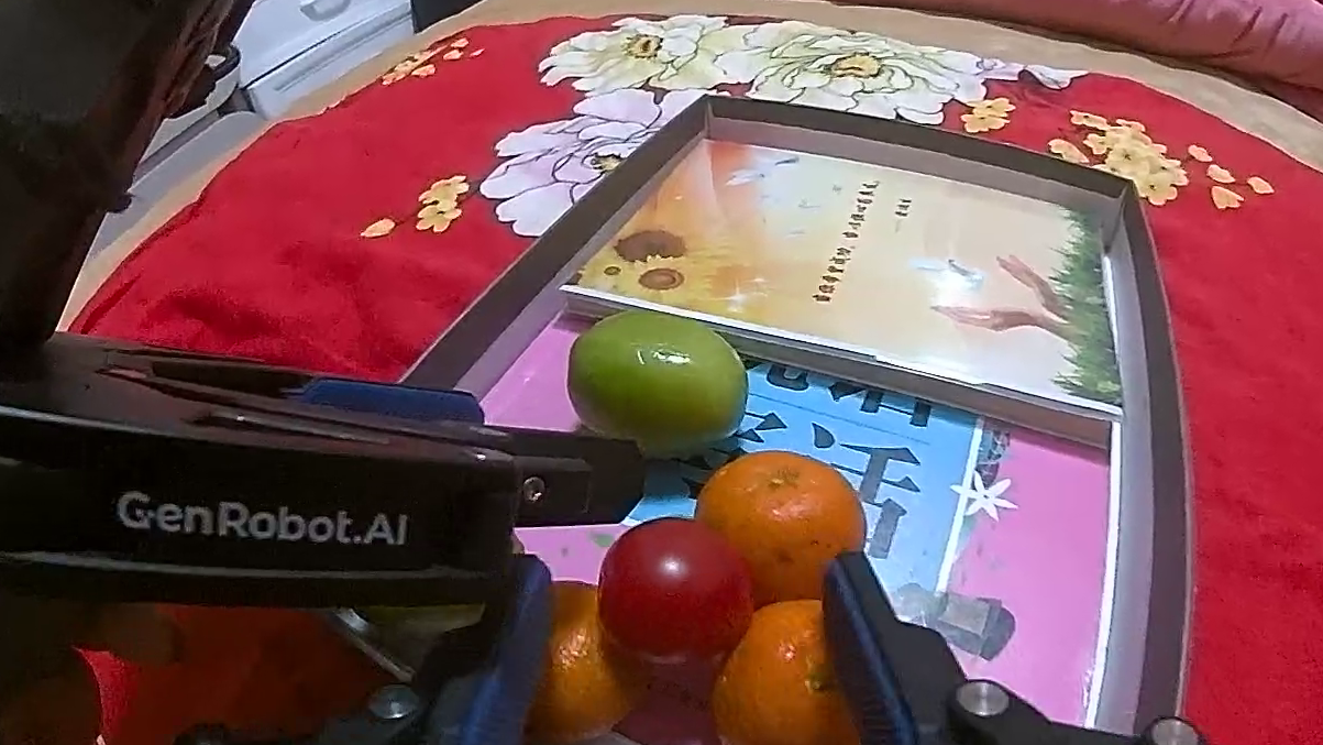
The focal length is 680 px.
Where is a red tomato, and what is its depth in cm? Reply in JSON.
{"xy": [673, 590], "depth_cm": 12.8}
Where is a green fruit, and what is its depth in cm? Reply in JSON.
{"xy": [660, 382], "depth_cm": 18.7}
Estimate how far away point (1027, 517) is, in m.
0.181
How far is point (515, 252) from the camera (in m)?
0.287
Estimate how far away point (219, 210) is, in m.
0.360
